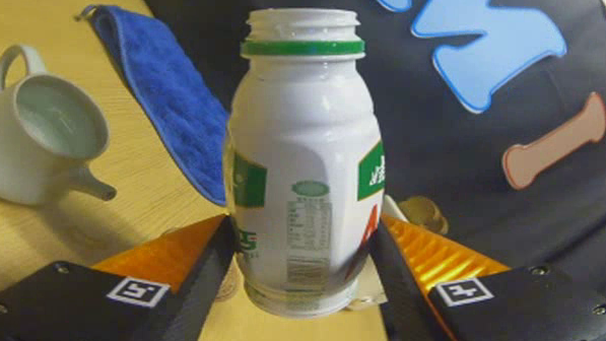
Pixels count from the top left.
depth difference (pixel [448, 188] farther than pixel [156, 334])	478 mm
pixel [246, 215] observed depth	112 mm
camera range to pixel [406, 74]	469 mm
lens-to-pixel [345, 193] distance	102 mm
